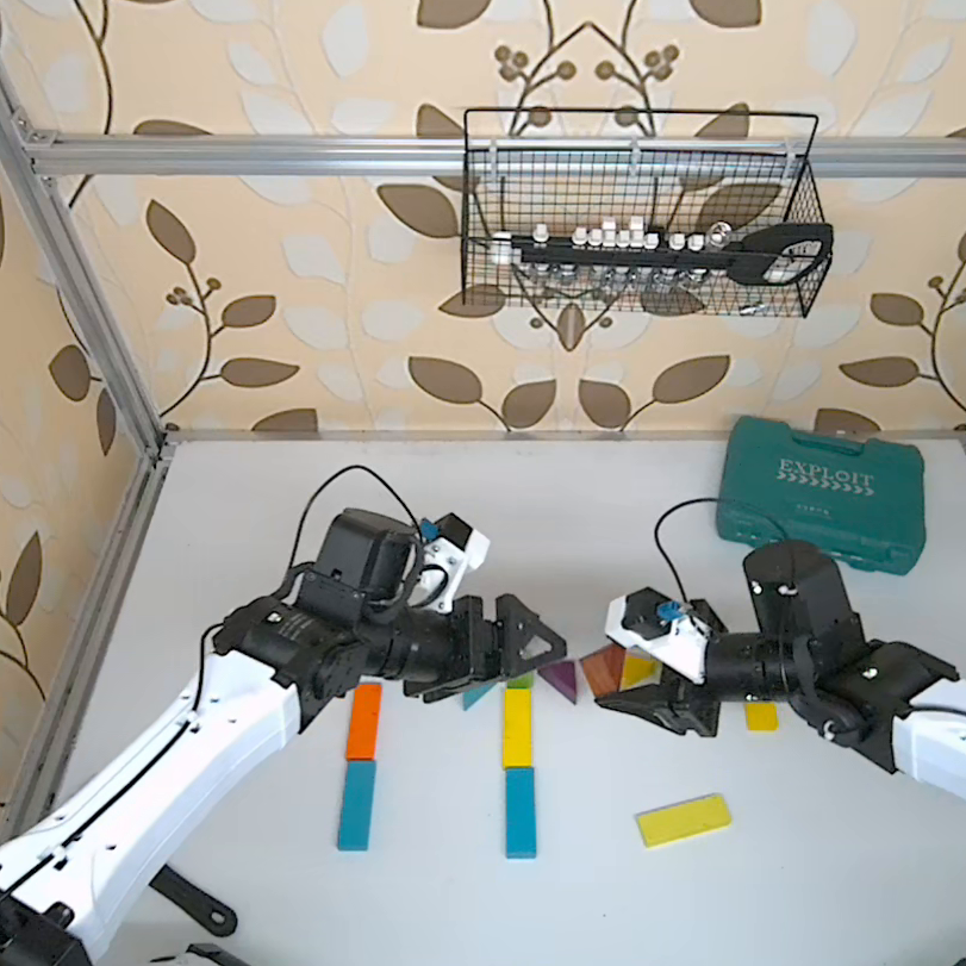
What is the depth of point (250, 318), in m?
1.111
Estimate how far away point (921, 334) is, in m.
1.133
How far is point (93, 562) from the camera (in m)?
1.158
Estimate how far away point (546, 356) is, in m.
1.159
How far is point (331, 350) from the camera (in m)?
1.146
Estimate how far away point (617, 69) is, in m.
0.884
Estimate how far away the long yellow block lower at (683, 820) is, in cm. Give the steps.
Opposite edges: (638, 832), (728, 807)
Actual size ~ 9.6 cm
Apparent size = sqrt((728 - 638)**2 + (832 - 807)**2) = 93 px
Focal length ~ 880 px
Depth = focal length * actual size / apparent size = 880 * 9.6 / 93 = 90.8 cm
